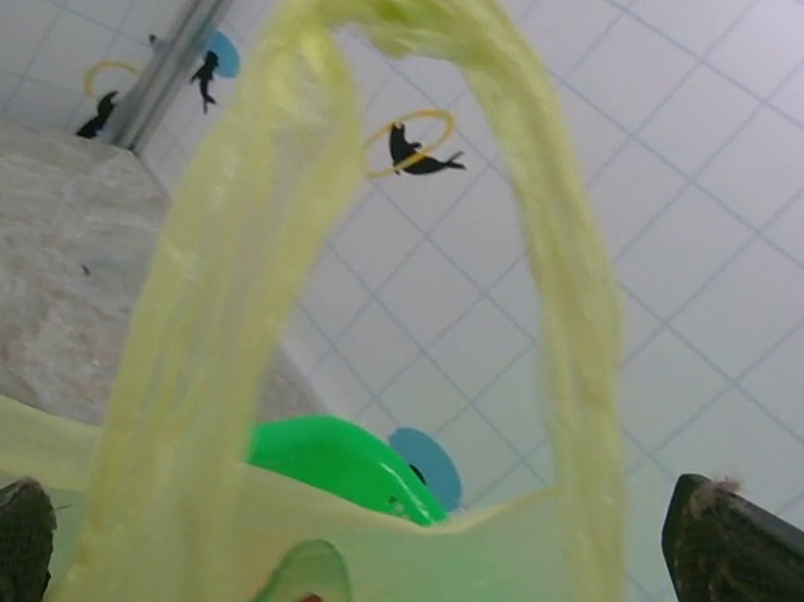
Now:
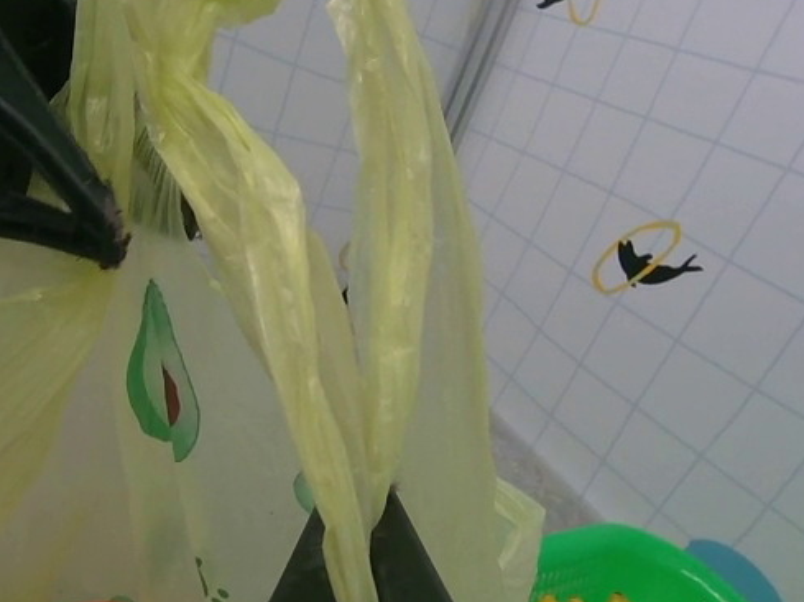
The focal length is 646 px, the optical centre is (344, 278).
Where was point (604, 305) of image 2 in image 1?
[364, 187]
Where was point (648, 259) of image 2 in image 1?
[417, 147]
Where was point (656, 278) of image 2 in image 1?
[421, 169]
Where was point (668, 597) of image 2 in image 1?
[363, 489]
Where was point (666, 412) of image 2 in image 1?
[401, 305]
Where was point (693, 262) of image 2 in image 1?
[458, 159]
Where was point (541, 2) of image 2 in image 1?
out of view
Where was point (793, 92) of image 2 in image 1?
[587, 2]
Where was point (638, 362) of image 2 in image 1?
[386, 252]
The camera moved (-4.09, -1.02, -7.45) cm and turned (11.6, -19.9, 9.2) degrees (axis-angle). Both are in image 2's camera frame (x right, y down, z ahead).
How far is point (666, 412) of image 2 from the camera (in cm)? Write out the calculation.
Match in image 1: (401, 305)
Lens distortion: small
Without the rotation = (401, 305) rotated by (-11.6, 19.9, -9.2) degrees = (666, 419)
Disparity in y = 419 - 412 = 7 px, too small to triangulate
Depth ~ 63.1 cm
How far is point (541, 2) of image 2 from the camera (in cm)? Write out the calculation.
Match in image 1: out of view, so can't triangulate
Depth ~ 80.3 cm
